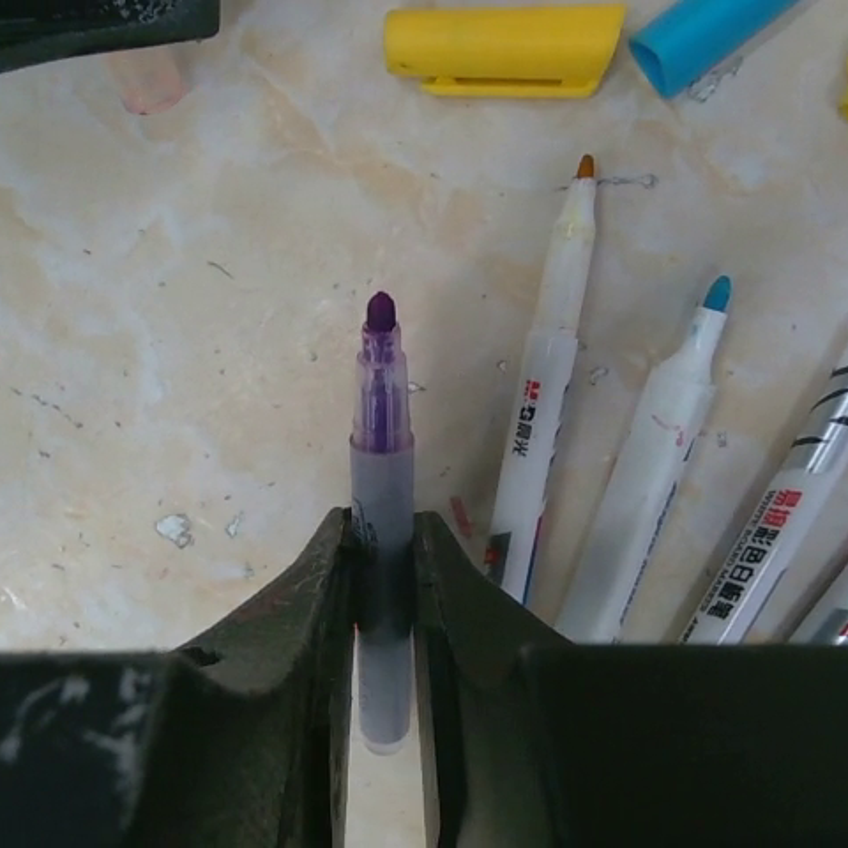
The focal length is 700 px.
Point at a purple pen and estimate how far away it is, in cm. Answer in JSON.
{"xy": [382, 440], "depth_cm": 11.8}
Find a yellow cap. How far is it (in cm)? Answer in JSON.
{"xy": [546, 52], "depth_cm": 12.0}
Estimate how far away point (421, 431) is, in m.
0.15
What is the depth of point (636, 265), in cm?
13.5
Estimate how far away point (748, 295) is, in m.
0.13
